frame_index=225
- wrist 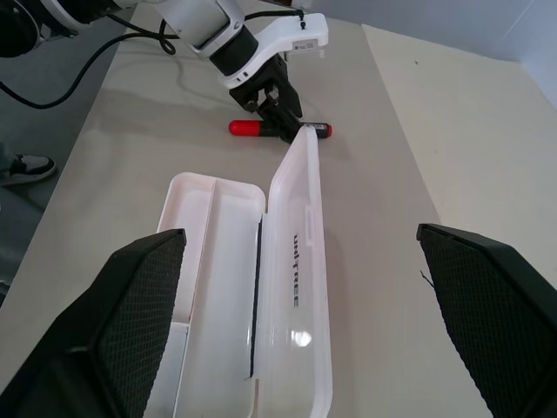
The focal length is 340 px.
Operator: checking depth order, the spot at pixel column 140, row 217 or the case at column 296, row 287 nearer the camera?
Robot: The case at column 296, row 287.
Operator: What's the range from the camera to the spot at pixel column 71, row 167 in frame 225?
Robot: 0.300 m.
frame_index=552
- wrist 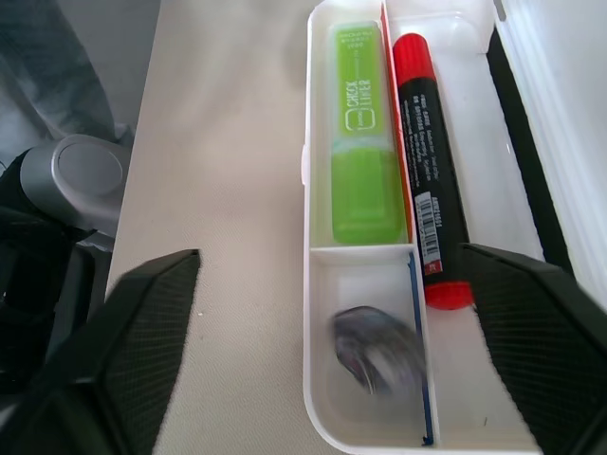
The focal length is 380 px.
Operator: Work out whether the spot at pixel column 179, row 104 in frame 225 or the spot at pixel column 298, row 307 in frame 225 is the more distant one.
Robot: The spot at pixel column 179, row 104 in frame 225.
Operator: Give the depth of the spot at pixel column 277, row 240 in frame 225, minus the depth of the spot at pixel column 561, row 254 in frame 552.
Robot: 0.163 m.
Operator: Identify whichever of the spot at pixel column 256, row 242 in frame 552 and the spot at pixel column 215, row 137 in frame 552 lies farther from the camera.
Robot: The spot at pixel column 215, row 137 in frame 552.
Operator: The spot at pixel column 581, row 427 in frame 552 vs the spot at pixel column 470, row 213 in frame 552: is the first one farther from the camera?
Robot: Nope.
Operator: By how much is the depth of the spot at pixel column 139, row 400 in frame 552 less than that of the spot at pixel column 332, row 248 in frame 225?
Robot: 0.262 m.
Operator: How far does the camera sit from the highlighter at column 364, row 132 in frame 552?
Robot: 0.159 m.
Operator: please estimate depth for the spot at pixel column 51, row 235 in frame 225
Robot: 0.264 m.
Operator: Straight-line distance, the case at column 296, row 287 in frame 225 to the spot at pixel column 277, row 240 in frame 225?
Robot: 0.074 m.
